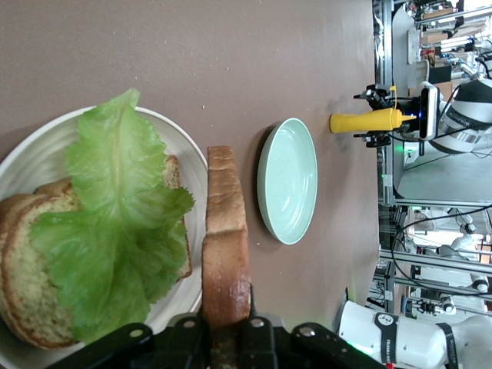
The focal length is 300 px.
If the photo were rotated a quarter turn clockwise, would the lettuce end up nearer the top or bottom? top
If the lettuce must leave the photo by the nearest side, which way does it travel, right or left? left
